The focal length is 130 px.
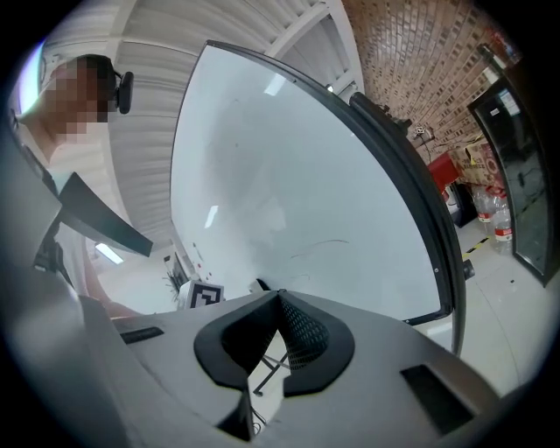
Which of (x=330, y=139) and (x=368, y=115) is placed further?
(x=330, y=139)

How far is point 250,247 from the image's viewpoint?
0.34m

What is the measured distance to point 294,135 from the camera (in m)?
0.18

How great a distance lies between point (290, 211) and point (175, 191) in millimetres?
895

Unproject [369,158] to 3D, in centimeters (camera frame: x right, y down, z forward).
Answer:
(10.7, -7.8, 13.2)

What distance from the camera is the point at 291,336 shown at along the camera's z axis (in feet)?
0.27

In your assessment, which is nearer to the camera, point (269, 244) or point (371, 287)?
point (371, 287)

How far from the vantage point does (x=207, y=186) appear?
15.60 inches

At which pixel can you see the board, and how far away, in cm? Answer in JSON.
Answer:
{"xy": [290, 166], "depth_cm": 20.2}

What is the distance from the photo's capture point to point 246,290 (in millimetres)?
456

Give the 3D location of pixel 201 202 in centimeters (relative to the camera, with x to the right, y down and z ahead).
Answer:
(-30.9, -8.2, 46.7)

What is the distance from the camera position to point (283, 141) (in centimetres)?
19.3

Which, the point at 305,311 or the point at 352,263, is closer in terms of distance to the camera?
the point at 305,311

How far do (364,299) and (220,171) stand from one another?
436 mm

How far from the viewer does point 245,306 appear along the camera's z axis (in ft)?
0.26

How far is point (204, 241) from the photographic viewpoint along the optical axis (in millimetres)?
587

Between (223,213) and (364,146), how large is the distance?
1.227ft

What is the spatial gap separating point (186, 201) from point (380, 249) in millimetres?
788
